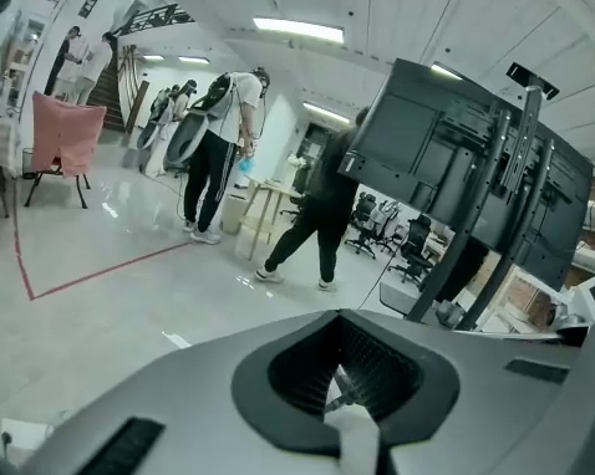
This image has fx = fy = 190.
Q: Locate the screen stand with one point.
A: 481,199
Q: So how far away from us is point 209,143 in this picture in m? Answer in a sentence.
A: From the viewpoint of this photo, point 209,143 is 1.40m away.
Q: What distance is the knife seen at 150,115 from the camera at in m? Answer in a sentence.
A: There isn't a knife in this view.
